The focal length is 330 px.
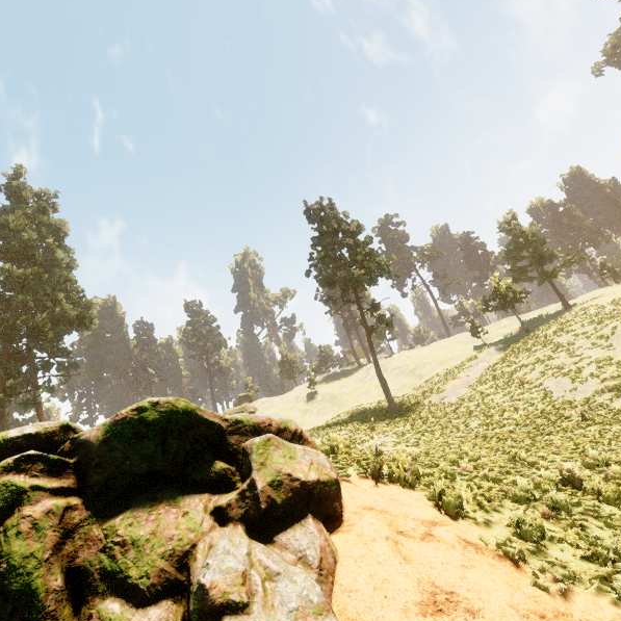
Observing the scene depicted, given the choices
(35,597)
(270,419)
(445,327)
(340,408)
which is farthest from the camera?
(445,327)

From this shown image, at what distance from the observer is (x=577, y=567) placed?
531 cm

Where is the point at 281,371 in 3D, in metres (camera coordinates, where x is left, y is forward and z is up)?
(6.12, 70.86, -13.10)

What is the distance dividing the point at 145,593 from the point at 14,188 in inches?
2232

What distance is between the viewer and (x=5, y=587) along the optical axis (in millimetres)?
3704

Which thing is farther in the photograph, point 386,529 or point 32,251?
point 32,251

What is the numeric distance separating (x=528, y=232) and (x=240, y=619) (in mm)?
46764

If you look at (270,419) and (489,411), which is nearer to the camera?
(270,419)

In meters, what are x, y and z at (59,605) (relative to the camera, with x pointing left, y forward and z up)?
(2.88, 3.88, -3.40)

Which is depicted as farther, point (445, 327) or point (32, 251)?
point (445, 327)

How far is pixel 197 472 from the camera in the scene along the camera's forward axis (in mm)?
5350

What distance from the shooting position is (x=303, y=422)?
43843mm

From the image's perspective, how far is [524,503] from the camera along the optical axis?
7.21 m

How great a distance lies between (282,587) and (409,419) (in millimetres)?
23193

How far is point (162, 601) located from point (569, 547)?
664cm

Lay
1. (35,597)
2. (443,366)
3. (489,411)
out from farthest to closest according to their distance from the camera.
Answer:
(443,366) → (489,411) → (35,597)

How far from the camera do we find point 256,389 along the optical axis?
227ft

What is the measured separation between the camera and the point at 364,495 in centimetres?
640

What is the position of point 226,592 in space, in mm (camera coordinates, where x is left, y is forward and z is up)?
(915, 3648, -3078)

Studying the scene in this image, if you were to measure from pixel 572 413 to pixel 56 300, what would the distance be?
49.2m

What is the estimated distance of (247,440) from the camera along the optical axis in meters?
5.97

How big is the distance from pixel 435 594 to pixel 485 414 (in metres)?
20.1

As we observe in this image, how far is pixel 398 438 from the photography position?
2049 centimetres
